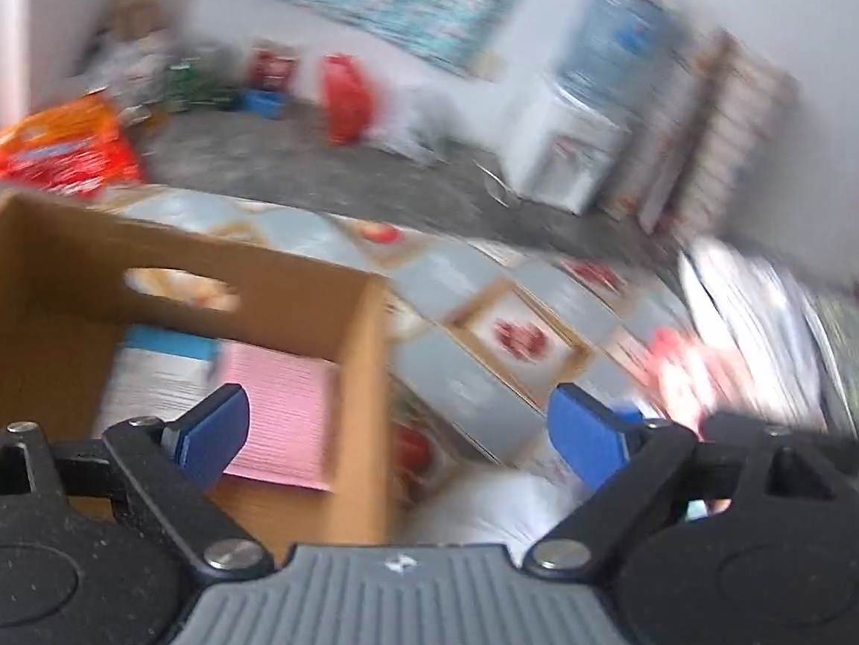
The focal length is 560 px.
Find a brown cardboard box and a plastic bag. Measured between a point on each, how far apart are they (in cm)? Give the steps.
Brown cardboard box: at (14, 333), depth ≈ 35.7 cm
Plastic bag: at (349, 104), depth ≈ 171.0 cm
Gap in the image plane ≈ 56.2 cm
Depth gap = 171.0 - 35.7 = 135.3 cm
Straight-line distance = √(gap in the image plane² + depth gap²) = √(56.2² + 135.3²) = 146.5 cm
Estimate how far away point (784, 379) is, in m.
0.562
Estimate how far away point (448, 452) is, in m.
0.445
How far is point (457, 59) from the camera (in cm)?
174.9
